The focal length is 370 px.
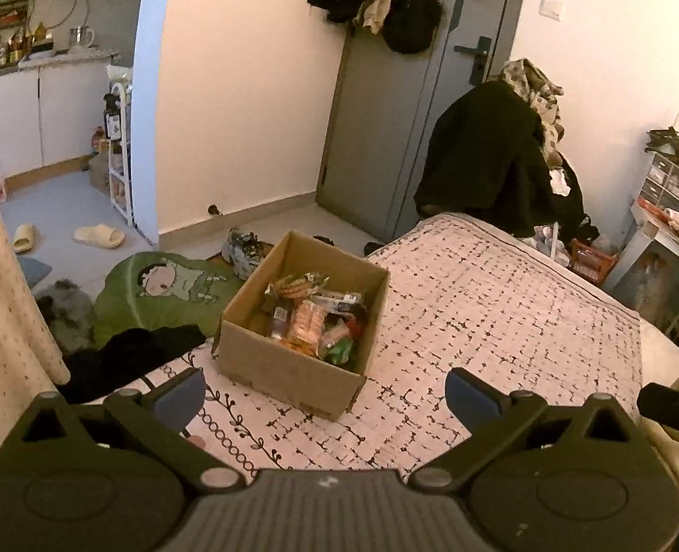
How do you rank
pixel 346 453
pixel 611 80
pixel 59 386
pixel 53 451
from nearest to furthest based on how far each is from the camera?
pixel 53 451, pixel 346 453, pixel 59 386, pixel 611 80

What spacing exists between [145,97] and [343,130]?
37.52 inches

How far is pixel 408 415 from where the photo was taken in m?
0.406

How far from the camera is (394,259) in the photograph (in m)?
0.676

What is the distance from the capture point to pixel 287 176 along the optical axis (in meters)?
1.684

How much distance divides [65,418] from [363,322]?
0.421m

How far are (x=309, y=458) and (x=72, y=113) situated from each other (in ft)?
7.609

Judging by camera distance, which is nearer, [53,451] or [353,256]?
[53,451]

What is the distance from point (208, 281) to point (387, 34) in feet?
3.906

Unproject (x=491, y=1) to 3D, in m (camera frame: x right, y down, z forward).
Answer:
(0.590, -1.050, 1.011)

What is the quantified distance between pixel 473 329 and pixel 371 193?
1243 mm

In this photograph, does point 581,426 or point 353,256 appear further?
point 353,256

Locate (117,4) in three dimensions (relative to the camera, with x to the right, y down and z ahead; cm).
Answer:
(-150.2, -188.6, 162.8)

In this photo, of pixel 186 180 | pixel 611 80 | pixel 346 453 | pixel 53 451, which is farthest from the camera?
pixel 186 180

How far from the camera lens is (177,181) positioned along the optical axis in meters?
1.241

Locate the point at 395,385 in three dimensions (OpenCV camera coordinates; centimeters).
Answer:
(7.0, 13.6, 44.0)

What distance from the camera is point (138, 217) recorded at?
1344 millimetres

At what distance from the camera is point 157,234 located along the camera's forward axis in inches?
50.24

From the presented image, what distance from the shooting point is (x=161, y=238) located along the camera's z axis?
128.9 centimetres

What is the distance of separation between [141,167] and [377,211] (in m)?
1.067

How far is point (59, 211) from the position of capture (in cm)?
137.8

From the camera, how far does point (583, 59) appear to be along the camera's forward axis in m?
0.893
